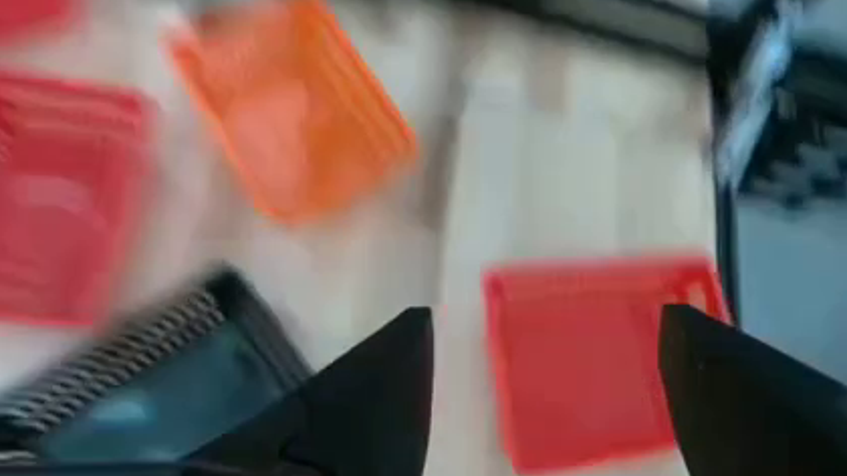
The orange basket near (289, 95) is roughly 11.8 centimetres across.
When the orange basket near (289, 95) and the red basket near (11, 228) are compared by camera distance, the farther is the orange basket.
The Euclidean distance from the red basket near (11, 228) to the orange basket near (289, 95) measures 20.4 centimetres.
